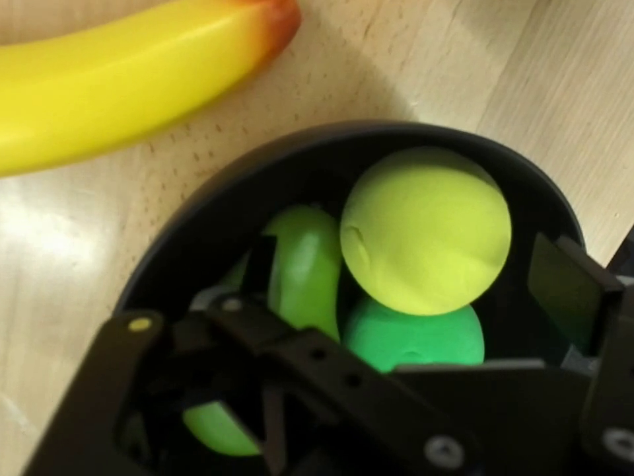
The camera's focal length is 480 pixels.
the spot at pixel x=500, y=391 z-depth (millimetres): 86
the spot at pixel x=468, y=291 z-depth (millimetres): 160
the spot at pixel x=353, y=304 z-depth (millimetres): 192
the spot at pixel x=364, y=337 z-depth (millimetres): 181
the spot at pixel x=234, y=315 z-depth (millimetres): 109
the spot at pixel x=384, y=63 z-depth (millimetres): 185
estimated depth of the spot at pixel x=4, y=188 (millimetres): 173
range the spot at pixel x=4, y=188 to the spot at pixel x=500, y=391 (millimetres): 172
